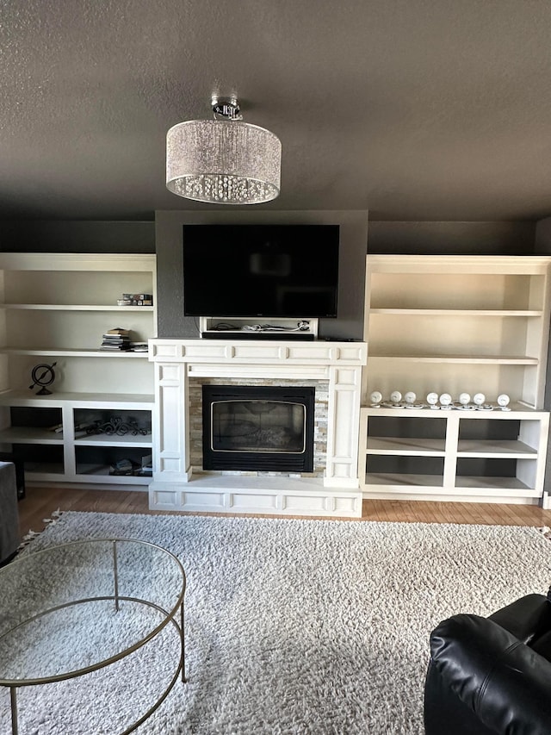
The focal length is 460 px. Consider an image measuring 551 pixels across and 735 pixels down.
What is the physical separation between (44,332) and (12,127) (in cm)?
277

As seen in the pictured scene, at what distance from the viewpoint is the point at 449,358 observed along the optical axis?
3.92m

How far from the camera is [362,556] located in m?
3.07

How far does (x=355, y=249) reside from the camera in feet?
12.2

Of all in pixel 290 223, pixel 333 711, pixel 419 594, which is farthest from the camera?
pixel 290 223

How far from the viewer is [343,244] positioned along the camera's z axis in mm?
3715

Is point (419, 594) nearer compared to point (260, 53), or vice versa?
point (260, 53)

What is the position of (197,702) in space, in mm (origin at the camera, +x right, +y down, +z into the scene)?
(-325, 1398, 1908)

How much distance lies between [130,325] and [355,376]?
224 centimetres

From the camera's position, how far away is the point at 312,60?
1.46 metres

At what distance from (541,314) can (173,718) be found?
384cm

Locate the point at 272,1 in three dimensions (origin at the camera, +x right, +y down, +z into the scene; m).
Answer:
(-0.01, -0.94, 1.17)

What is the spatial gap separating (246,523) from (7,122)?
2.87 meters

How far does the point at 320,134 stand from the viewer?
2.10 m

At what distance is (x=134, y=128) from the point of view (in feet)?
6.77

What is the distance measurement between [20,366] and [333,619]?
376cm

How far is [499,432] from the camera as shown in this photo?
4.32m

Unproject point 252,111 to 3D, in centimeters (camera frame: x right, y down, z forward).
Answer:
(-9, -104, 185)

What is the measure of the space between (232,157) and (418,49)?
66 centimetres

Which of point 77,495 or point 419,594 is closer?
point 419,594

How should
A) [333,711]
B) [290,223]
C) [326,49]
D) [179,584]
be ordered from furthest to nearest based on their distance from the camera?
[290,223]
[179,584]
[333,711]
[326,49]

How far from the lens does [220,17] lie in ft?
4.04

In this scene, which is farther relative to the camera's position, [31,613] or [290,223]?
[290,223]
